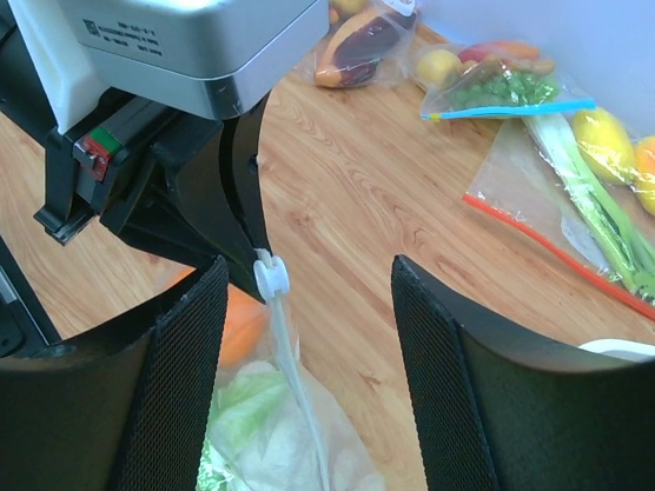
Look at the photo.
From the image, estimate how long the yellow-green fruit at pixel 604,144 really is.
about 10.9 cm
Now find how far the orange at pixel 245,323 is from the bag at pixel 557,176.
about 44.8 cm
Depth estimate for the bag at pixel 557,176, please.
about 58.1 cm
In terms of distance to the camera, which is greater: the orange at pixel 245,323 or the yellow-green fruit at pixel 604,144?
the yellow-green fruit
